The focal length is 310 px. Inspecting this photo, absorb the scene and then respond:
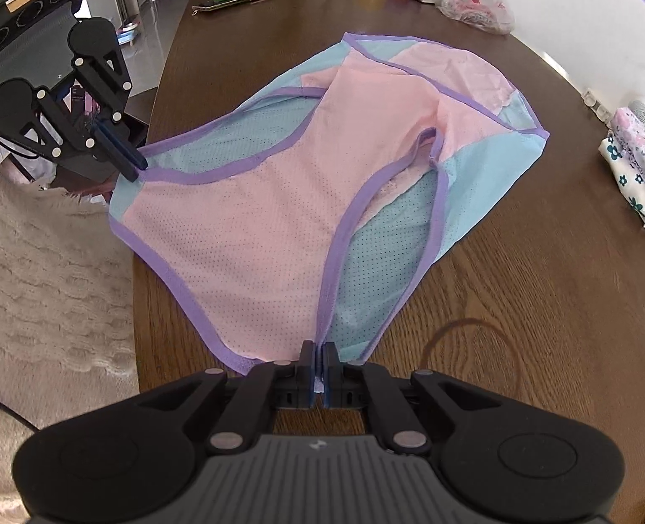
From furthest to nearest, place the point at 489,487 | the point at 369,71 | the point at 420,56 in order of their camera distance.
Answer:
the point at 420,56 → the point at 369,71 → the point at 489,487

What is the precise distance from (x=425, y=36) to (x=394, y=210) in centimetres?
41.6

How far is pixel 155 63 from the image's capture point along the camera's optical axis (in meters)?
1.648

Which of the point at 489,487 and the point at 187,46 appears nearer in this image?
the point at 489,487

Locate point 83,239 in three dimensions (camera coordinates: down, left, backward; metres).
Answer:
(-0.026, 0.255, -0.264)

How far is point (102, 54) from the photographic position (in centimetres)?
15.8

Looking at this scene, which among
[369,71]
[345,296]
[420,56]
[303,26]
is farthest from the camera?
[303,26]

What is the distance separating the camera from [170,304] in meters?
0.187

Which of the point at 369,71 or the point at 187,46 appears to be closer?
the point at 369,71

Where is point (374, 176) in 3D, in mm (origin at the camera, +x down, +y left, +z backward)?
(-67, -40, -238)

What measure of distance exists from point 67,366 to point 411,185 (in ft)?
1.044

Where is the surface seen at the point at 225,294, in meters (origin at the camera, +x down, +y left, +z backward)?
(0.020, 0.061, -0.191)

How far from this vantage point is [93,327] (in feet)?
0.742

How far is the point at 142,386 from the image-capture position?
0.162 m

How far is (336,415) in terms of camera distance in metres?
0.161

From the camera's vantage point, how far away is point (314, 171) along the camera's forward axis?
239 mm

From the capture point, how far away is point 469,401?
7.0 cm

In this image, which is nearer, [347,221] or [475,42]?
[347,221]

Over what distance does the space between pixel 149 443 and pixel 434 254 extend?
0.200 m

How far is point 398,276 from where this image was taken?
202 millimetres

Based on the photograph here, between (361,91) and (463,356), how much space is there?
274 mm

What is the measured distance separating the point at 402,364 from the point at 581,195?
0.302m

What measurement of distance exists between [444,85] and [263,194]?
276 mm
